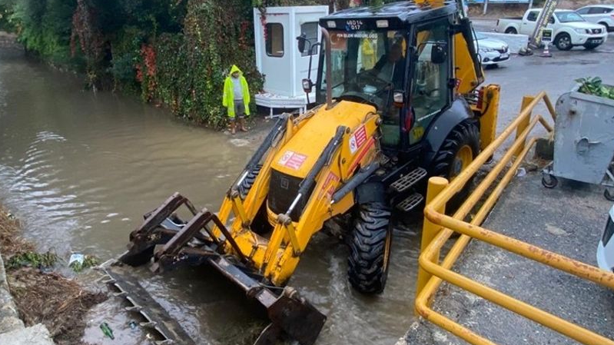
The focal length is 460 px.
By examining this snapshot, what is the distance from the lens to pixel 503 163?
438 cm

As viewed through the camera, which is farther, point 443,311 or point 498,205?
point 498,205

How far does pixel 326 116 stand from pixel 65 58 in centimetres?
1508

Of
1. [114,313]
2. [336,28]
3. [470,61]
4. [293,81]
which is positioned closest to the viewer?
[114,313]

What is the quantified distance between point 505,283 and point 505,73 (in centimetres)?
1275

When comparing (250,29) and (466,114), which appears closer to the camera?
(466,114)

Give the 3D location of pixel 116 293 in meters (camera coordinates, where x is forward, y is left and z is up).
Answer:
(4.22, 1.77, -1.11)

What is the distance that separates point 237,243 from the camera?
4.28 meters

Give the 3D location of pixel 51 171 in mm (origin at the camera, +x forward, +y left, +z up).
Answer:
(7954, 4538, 18)

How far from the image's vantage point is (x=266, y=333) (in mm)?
3389

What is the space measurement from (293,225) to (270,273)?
444 mm

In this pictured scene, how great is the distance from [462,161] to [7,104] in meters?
12.8

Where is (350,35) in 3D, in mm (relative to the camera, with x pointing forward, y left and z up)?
(5083, -482, 1524)

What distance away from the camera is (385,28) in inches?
187

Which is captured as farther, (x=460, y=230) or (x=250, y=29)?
(x=250, y=29)

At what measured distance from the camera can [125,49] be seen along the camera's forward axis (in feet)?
42.7

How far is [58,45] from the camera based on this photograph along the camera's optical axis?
15755mm

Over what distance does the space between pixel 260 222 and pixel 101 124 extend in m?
7.53

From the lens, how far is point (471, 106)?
22.8 feet

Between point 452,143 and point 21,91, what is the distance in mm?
14663

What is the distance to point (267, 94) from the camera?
10417 millimetres

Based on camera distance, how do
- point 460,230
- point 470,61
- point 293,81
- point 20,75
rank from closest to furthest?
point 460,230 → point 470,61 → point 293,81 → point 20,75

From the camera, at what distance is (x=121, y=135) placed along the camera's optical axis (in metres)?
9.80
